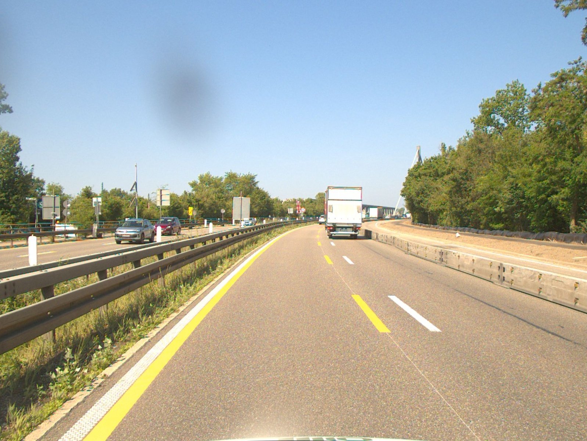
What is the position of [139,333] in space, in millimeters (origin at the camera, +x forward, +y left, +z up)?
(7392, 1920, -1343)

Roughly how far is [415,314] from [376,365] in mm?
3437

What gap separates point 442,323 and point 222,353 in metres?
3.60

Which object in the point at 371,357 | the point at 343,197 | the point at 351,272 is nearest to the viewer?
the point at 371,357

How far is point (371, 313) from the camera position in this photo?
9449 mm

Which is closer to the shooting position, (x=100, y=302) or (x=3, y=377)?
(x=3, y=377)

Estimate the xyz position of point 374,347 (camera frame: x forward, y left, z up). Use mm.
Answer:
(7010, -952, -1433)

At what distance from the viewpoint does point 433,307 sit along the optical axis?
10.2 meters

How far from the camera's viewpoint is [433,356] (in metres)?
6.61

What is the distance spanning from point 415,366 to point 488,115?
77886mm

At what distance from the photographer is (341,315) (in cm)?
923

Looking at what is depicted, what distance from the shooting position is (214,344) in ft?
23.3

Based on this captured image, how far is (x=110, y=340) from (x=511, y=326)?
555cm

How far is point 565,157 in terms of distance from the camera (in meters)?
33.4

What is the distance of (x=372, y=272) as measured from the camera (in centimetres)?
1650

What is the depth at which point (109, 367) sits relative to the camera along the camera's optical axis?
595 centimetres

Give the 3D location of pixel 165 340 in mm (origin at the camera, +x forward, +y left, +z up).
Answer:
(7304, 1573, -1404)

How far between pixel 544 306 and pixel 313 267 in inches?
322

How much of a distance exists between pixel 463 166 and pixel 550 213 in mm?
19529

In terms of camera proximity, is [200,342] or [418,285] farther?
[418,285]

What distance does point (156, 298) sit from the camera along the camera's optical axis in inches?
417

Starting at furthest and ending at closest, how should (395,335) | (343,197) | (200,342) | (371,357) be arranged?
(343,197)
(395,335)
(200,342)
(371,357)

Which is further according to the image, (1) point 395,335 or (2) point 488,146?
(2) point 488,146
